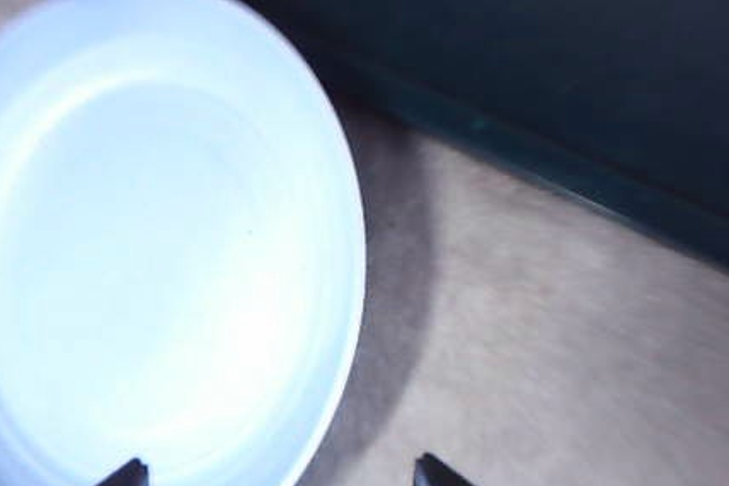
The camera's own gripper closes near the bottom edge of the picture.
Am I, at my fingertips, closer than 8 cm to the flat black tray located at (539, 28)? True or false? false
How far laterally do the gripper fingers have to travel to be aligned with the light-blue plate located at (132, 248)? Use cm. 5.4 cm left
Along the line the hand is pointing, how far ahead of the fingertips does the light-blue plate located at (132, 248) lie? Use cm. 16.3 cm
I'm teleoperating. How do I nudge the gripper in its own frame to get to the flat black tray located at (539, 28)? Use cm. 7.2 cm right, then 6.4 cm up, then 12.3 cm forward
